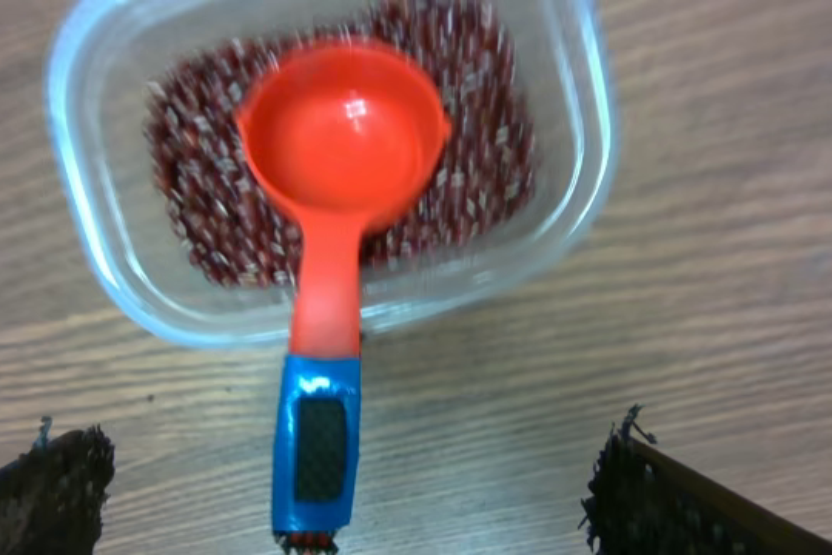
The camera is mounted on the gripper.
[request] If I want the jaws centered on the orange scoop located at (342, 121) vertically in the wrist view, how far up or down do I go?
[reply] 4.8 centimetres up
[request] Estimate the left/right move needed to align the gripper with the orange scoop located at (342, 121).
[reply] 0.6 centimetres to the left
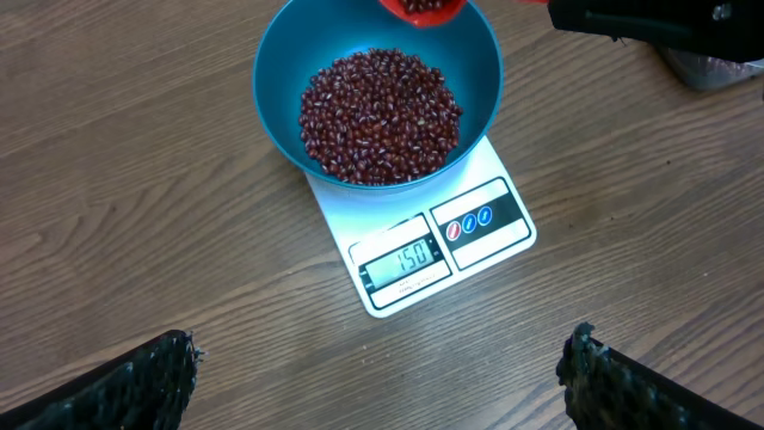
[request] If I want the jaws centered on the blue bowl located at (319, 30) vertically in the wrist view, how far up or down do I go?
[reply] 6.9 centimetres up
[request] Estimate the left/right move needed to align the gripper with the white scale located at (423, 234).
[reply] 3.2 centimetres to the right
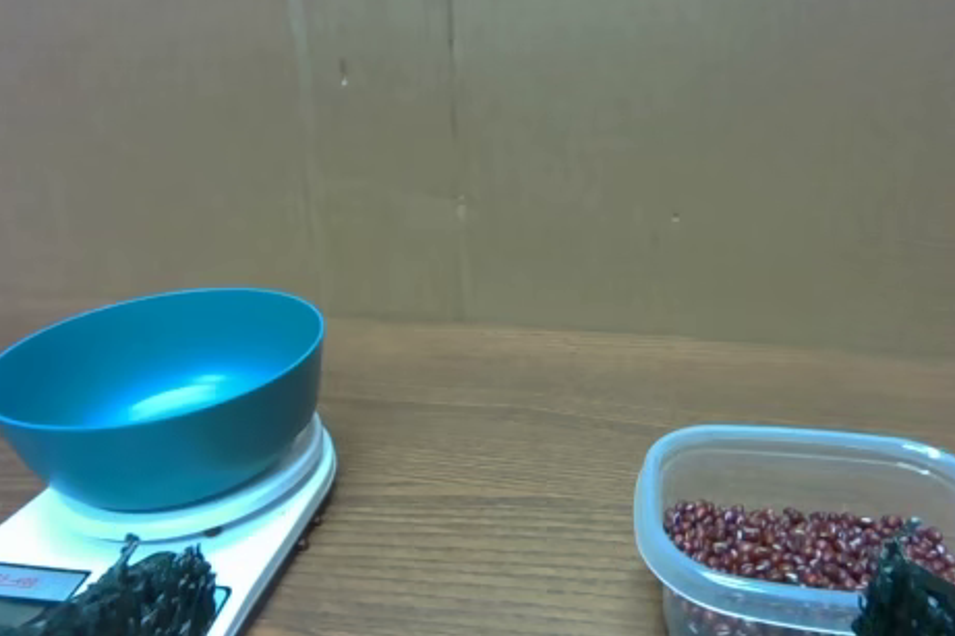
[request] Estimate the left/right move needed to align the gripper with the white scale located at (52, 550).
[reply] 24.6 centimetres to the left
